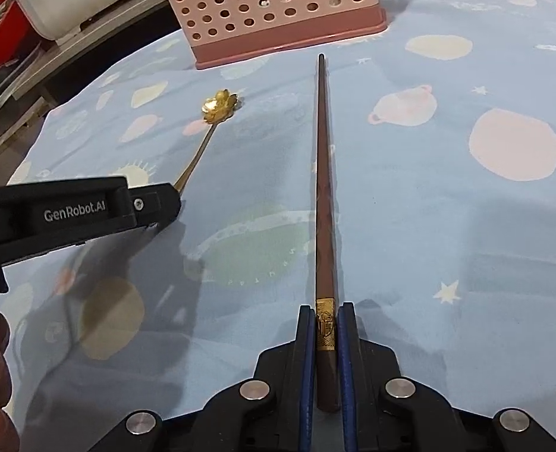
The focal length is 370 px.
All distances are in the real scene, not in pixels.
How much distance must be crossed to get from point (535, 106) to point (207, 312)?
0.646 feet

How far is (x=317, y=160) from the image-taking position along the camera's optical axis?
0.605 feet

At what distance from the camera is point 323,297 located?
130 millimetres

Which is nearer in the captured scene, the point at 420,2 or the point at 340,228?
the point at 340,228

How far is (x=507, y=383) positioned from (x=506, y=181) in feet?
0.288

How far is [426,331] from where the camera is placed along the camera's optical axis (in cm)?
11.3

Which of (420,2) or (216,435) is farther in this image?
(420,2)

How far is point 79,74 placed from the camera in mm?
595

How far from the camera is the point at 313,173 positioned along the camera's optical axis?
0.179m

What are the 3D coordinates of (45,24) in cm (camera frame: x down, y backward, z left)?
(-39.4, -54.8, 48.2)

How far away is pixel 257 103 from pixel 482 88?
0.146m

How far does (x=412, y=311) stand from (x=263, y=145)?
0.425 feet

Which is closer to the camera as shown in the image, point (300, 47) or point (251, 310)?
point (251, 310)

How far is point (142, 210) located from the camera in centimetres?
17.1

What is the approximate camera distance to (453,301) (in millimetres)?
115

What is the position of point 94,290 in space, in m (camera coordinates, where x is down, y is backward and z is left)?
(0.035, -0.184, 0.102)

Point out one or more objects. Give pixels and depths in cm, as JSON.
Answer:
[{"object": "long dark brown chopstick", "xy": [323, 184], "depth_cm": 16.8}, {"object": "spoon", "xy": [212, 124], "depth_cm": 24.5}]

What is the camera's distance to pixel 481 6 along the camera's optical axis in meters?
0.252
